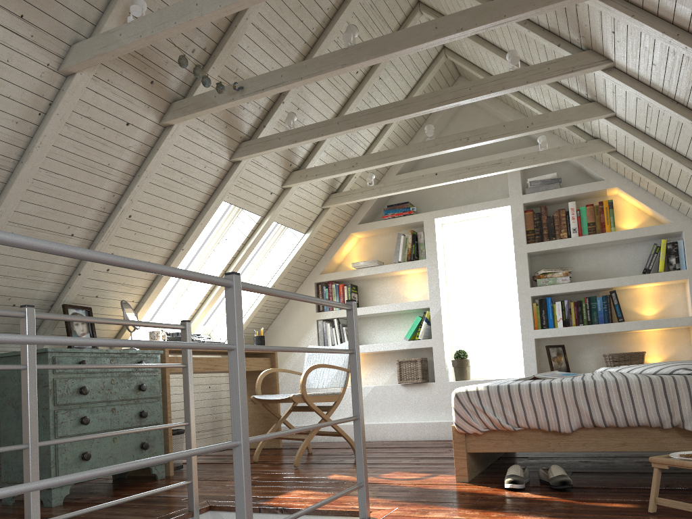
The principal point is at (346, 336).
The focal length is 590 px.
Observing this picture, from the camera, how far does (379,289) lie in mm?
5217

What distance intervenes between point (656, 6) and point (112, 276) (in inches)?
118

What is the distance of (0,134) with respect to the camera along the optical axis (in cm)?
249

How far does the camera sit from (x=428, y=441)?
462 centimetres

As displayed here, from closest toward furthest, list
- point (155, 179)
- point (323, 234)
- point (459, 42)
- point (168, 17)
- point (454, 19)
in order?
point (168, 17) → point (454, 19) → point (155, 179) → point (459, 42) → point (323, 234)

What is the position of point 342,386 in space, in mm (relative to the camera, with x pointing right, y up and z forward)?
(-20, -332, 3931)

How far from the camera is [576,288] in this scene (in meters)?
4.35

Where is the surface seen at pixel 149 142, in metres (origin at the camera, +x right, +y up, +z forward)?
(-1.02, 1.00, 3.06)

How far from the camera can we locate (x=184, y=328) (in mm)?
2594

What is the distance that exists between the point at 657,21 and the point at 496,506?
186 centimetres

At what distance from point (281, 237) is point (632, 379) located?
308 centimetres

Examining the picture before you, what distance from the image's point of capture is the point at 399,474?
3.17 m

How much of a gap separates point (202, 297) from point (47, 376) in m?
1.61

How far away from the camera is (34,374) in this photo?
6.26ft

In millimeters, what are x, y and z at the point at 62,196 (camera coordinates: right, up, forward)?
(-1391, 689, 2916)

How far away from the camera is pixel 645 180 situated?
3.80 m

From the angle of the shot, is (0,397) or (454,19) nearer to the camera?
(454,19)

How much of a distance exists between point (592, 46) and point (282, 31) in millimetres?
1566

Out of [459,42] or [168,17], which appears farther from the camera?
[459,42]

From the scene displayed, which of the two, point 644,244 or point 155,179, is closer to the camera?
point 155,179

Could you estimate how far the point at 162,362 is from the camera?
3.68m

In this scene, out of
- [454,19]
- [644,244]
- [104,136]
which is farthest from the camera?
[644,244]

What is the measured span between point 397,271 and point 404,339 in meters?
0.60
